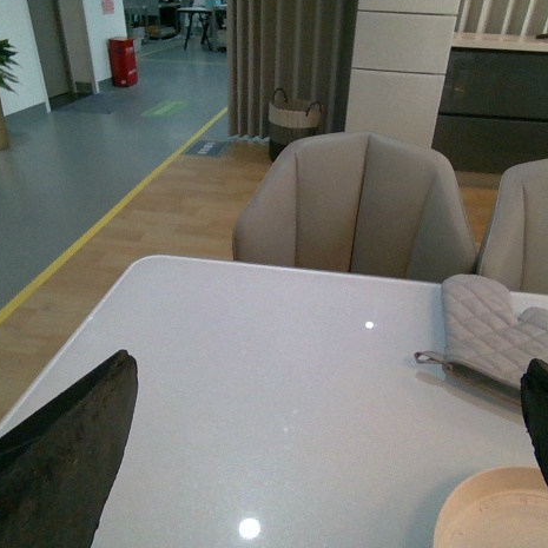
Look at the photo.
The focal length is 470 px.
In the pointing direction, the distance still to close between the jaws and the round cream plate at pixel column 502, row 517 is 173 millimeters.
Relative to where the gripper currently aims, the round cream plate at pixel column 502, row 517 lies 188 millimeters right and 330 millimeters down.
